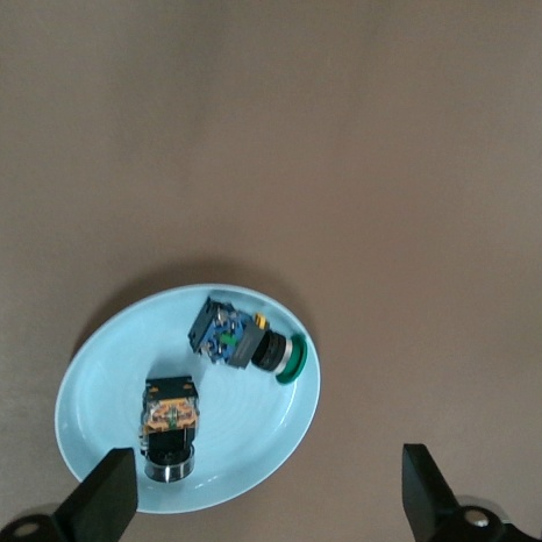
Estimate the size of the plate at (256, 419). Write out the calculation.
Physical size ≈ 18.3 cm
Opposite edges: (64, 460), (310, 337)
Size in pixels = √((310 - 64)² + (460 - 337)²) = 275 px
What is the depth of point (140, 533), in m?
0.359
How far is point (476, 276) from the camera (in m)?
0.402
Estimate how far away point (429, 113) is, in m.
0.330
